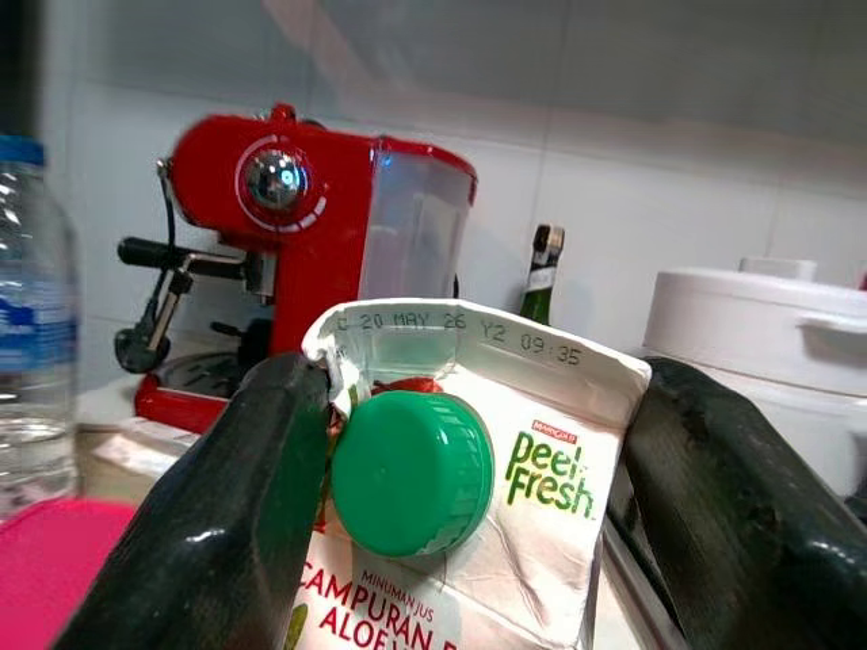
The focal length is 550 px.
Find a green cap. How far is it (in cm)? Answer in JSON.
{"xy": [411, 471], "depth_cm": 8.2}
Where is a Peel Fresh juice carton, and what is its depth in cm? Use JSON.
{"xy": [541, 461], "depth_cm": 9.2}
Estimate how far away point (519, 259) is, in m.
0.645
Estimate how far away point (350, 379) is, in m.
0.098
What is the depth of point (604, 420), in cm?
9.2
